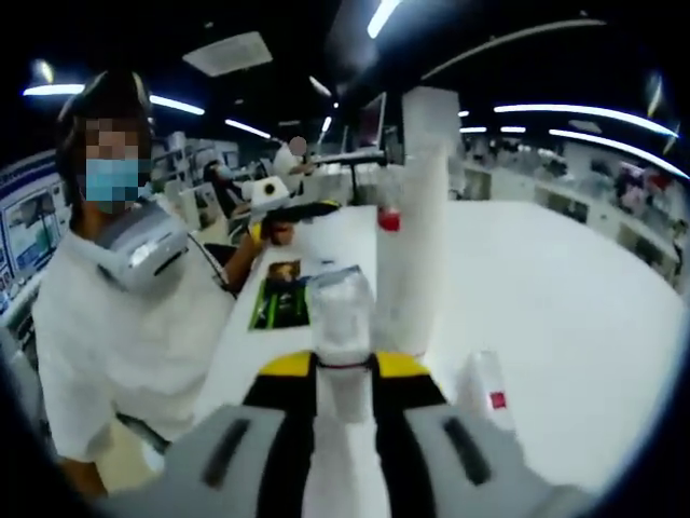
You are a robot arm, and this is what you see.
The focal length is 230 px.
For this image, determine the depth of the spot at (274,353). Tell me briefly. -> The range from the camera to the spot at (274,353) is 0.211m.
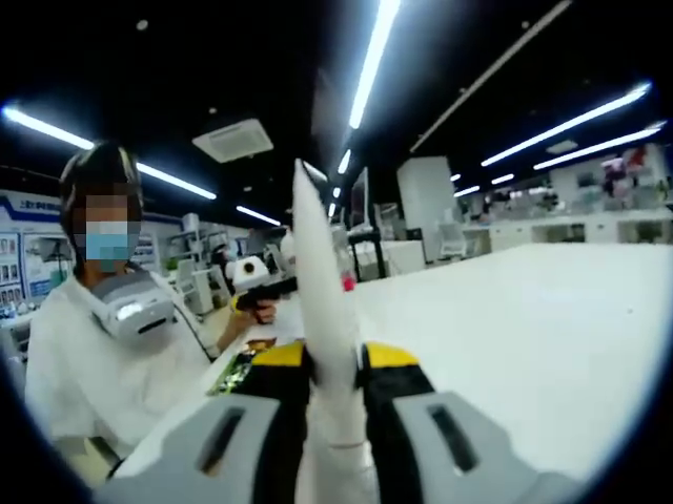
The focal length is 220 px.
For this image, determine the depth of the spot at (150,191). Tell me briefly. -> The range from the camera to the spot at (150,191) is 3.443m.
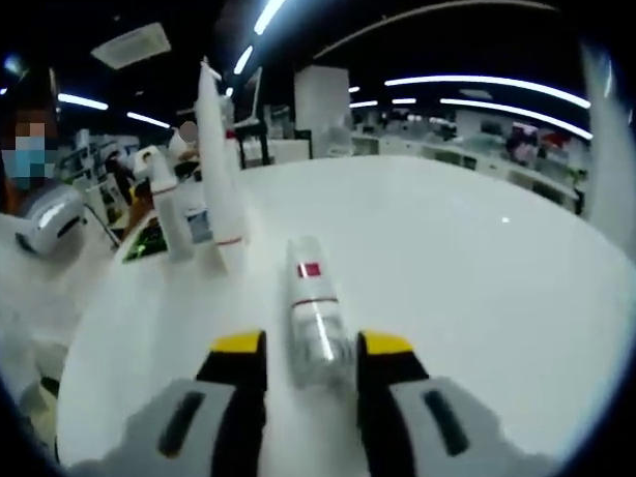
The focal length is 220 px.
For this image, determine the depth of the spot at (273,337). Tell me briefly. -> The range from the camera to the spot at (273,337) is 0.127m.
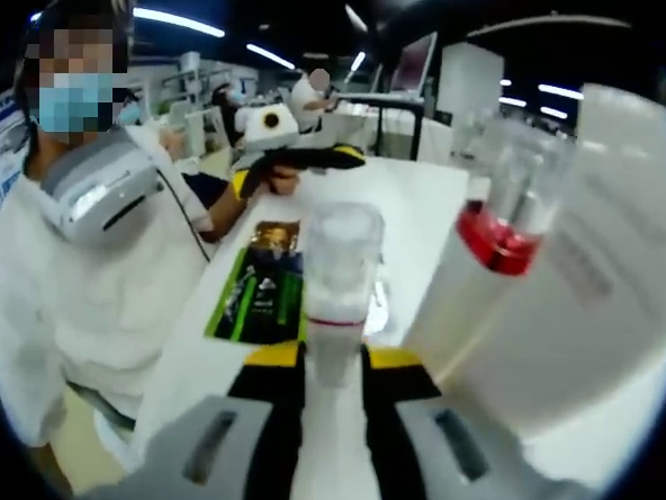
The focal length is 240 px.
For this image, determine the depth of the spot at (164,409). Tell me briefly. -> The range from the camera to the spot at (164,409) is 0.107m.
